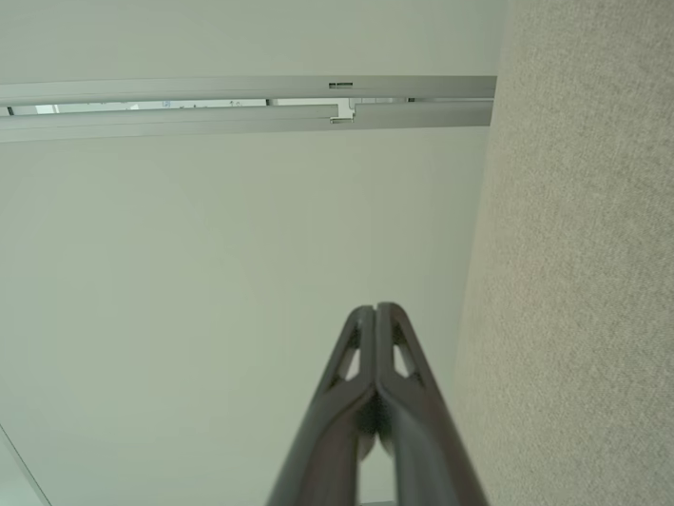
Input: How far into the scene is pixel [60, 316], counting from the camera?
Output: 0.794 metres.
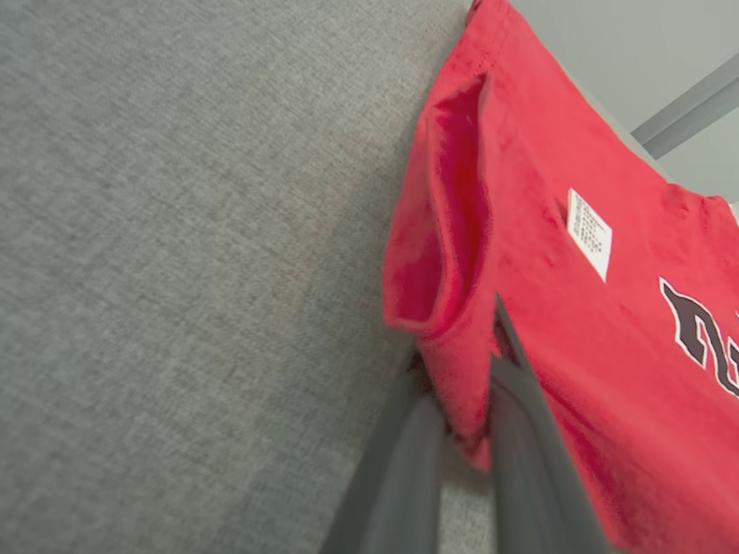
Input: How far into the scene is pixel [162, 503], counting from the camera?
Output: 0.086 metres.
